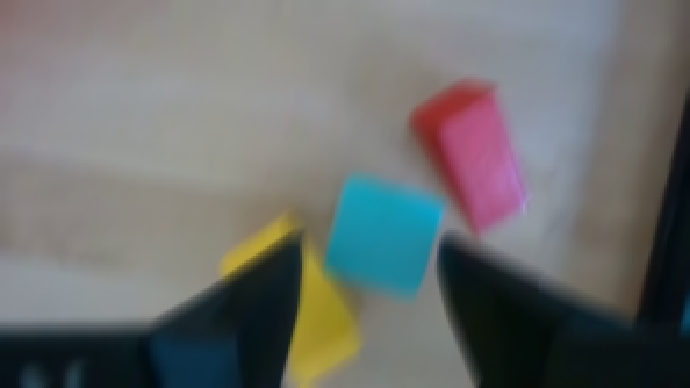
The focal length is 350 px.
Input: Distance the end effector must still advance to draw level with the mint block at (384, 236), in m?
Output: 0.014m
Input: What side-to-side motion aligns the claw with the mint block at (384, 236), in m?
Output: 0.004m right
